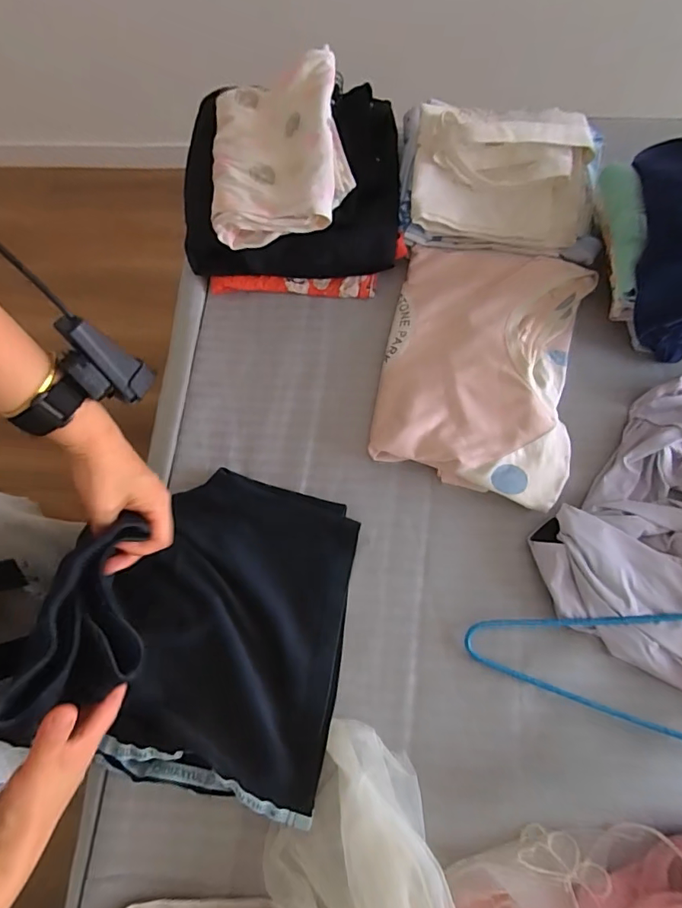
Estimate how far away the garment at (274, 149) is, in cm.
58.3
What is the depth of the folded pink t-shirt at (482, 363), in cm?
55.0
